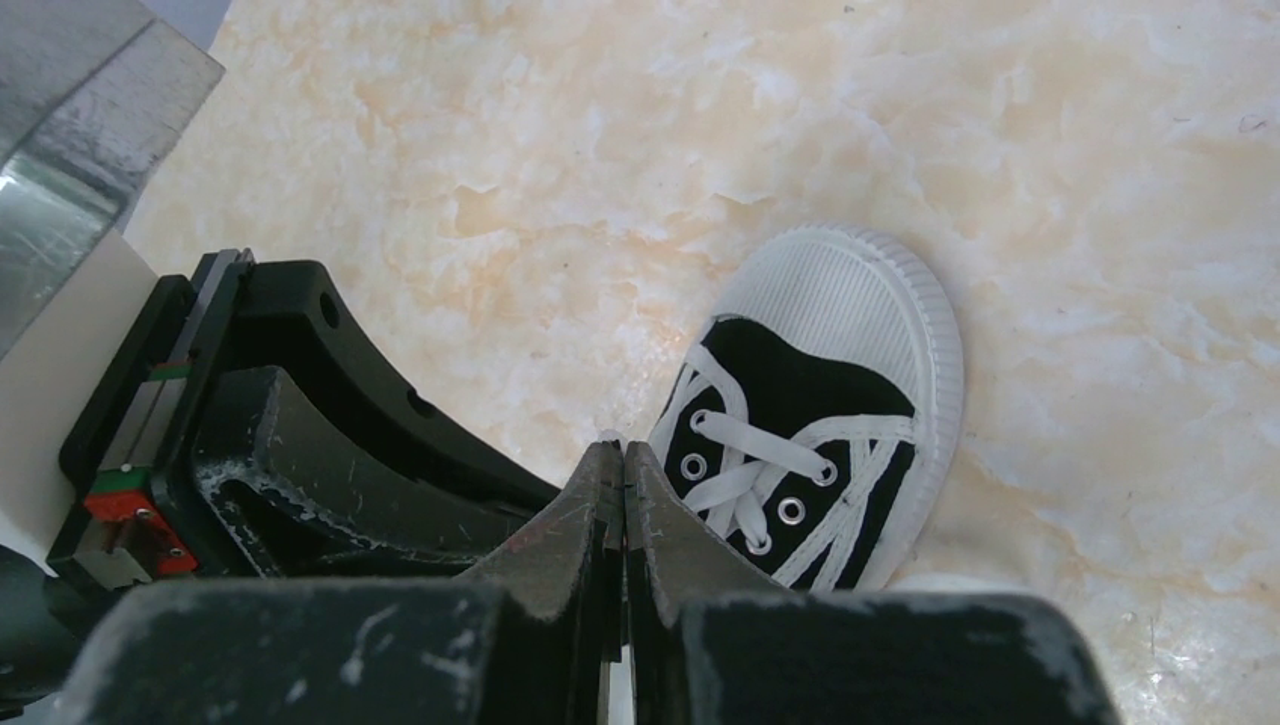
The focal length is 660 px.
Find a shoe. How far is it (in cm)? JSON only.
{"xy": [806, 431], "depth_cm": 21.0}
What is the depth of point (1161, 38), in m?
0.22
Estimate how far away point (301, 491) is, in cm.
10.6
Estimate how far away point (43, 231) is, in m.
0.07
